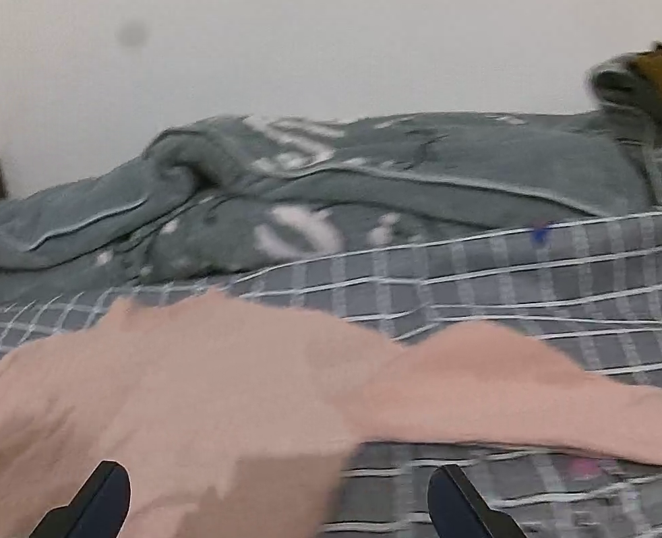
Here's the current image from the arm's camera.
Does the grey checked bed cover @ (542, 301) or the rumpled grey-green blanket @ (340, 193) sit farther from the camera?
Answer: The rumpled grey-green blanket, it's more distant.
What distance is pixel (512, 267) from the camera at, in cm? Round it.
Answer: Close to 39 cm.
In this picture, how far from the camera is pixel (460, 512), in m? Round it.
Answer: 0.08 m, roughly.
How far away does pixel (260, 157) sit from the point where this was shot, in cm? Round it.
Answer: 53 cm.
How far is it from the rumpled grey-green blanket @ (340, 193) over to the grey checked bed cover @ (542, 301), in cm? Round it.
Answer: Roughly 25 cm.
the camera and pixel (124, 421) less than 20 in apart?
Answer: yes
